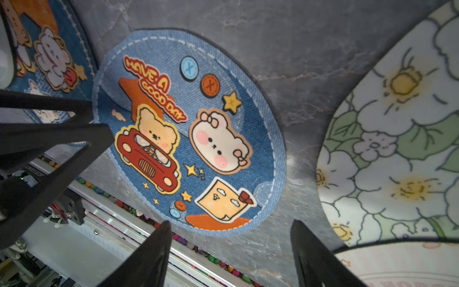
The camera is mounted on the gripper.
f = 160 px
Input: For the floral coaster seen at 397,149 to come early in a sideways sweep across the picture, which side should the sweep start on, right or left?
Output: right
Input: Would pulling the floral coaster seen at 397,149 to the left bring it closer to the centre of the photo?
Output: yes
